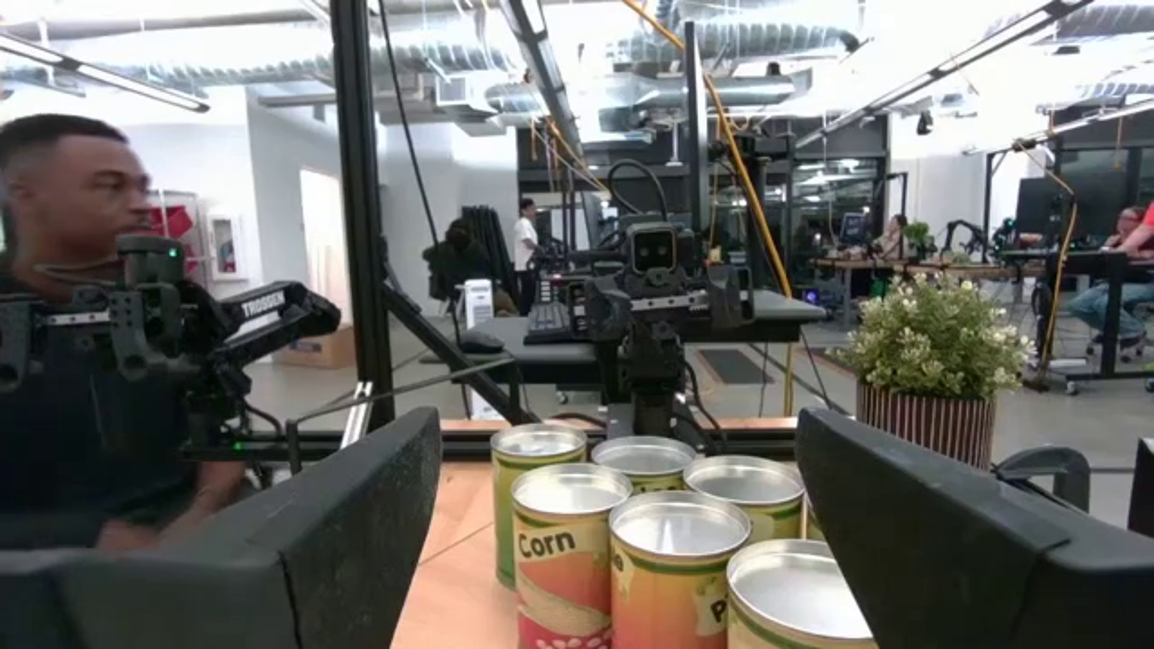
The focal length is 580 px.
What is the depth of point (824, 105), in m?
4.644
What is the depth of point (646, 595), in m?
0.262
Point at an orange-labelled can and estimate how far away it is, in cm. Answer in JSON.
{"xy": [567, 494], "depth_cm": 32.4}
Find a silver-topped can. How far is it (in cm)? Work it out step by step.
Position in the image: (651, 458)
Opposite edges: (604, 465), (687, 465)
Apparent span = 687 - 604 = 83 px
True span ≈ 5.2 cm
Distance from the camera = focal length · true span / apparent span = 580 · 5.2 / 83 = 36.3 cm
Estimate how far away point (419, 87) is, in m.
4.597
